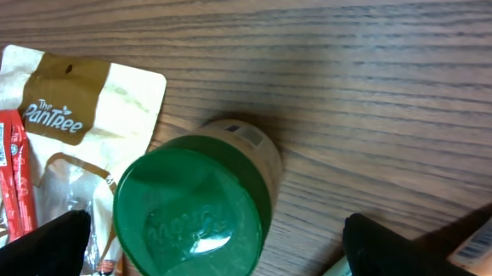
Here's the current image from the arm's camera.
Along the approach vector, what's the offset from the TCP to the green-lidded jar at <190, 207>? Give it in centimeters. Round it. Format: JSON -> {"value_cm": 1}
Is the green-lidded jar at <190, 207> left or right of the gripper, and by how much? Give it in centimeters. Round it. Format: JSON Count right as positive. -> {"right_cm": -1}
